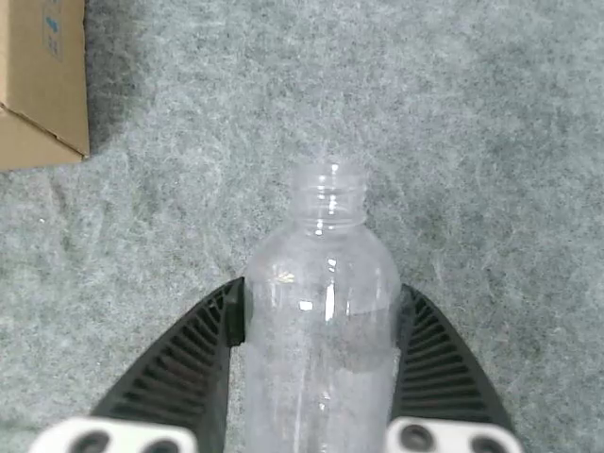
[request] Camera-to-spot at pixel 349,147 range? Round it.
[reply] 7 inches
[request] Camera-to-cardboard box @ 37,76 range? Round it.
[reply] 6 inches
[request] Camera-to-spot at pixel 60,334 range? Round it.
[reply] 7 inches
